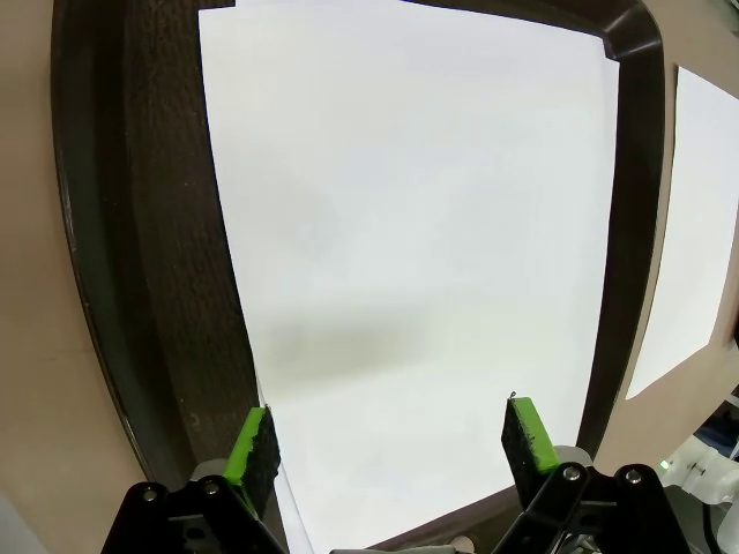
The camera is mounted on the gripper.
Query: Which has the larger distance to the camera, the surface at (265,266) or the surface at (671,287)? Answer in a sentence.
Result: Given the surface at (265,266) and the surface at (671,287), the farther one from the lens is the surface at (671,287).
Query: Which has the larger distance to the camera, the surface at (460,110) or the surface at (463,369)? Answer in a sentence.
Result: Given the surface at (460,110) and the surface at (463,369), the farther one from the lens is the surface at (463,369).
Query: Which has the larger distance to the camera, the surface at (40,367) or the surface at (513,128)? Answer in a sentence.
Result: Given the surface at (40,367) and the surface at (513,128), the farther one from the lens is the surface at (513,128).
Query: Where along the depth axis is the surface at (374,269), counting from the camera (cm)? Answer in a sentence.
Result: From the viewpoint of this photo, the surface at (374,269) is 17.5 centimeters away.
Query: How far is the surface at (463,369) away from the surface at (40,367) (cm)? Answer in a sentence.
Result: The 3D distance between the surface at (463,369) and the surface at (40,367) comes to 20.4 centimeters.
